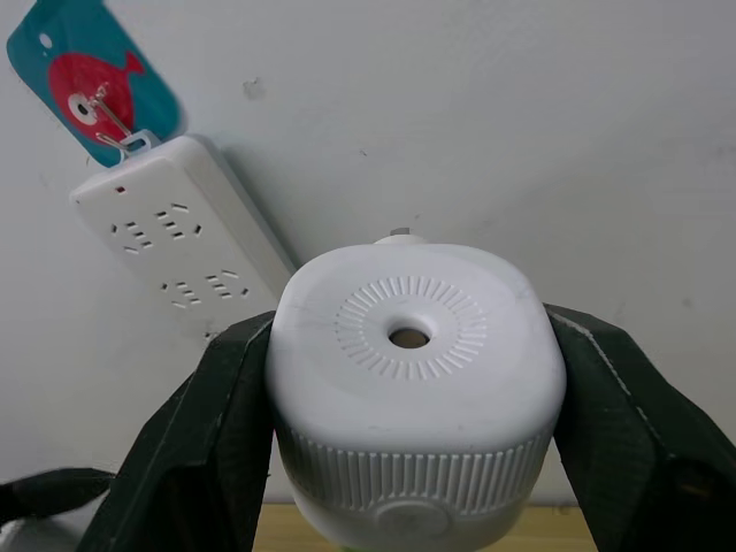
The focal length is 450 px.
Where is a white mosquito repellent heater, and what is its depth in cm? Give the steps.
Position in the image: (418, 368)
Edge pixels: (270, 393), (562, 393)
Apparent span = 562 - 270 = 292 px
Real span ~ 5.0 cm
Depth = focal length * real span / apparent span = 450 * 5.0 / 292 = 7.7 cm
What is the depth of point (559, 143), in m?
0.193
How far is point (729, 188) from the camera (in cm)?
18.7
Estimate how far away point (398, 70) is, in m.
0.190
